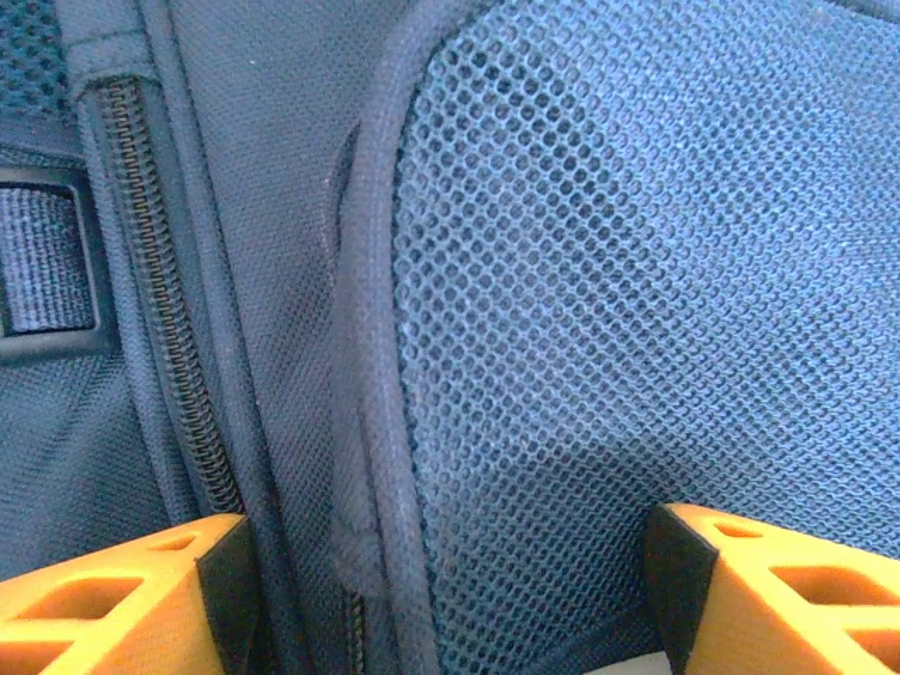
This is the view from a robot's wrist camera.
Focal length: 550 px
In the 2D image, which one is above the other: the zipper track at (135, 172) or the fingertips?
The zipper track at (135, 172)
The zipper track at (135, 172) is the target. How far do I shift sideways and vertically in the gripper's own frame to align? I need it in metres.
Left 0.053 metres, up 0.057 metres
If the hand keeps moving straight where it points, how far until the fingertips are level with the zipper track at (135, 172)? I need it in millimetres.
22 millimetres
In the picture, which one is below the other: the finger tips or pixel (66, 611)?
Pixel (66, 611)
